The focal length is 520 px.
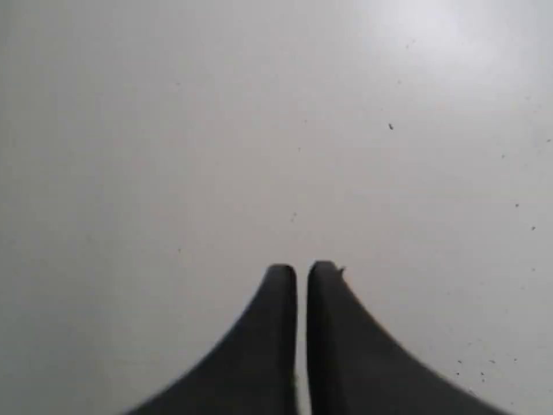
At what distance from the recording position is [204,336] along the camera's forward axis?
29.5 cm

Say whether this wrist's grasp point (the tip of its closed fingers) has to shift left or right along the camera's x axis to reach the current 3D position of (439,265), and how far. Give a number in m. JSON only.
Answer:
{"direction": "right", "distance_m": 0.087}

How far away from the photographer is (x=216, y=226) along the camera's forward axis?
11.86 inches

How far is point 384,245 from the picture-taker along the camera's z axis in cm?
29.8

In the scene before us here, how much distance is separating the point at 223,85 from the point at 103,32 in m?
0.08

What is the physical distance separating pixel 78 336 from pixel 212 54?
17.9 centimetres

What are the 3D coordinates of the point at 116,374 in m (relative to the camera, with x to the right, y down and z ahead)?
(-0.087, 0.091, 0.294)

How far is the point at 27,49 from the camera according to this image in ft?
1.03

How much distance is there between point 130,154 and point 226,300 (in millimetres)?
101

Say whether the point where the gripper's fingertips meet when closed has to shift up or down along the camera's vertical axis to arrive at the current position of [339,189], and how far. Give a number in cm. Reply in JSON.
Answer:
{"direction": "up", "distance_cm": 3.3}

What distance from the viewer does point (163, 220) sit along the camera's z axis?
0.30 m

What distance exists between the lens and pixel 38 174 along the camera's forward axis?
1.007 feet

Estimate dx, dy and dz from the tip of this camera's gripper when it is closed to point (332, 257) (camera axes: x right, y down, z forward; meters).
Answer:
(0.027, 0.006, 0.175)

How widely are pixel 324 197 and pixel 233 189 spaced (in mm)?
54

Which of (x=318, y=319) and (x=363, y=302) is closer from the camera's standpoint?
(x=318, y=319)

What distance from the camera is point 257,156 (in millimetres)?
304

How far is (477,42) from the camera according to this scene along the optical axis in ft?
1.01

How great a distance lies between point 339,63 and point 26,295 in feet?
0.73

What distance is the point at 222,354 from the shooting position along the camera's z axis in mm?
79

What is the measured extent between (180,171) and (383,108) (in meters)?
0.13

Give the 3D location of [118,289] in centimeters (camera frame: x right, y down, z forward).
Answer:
(-8.9, 4.6, 29.9)

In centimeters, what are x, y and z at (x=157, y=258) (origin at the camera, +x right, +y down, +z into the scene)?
(-6.8, 2.9, 30.0)

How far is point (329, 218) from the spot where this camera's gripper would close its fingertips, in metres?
0.18
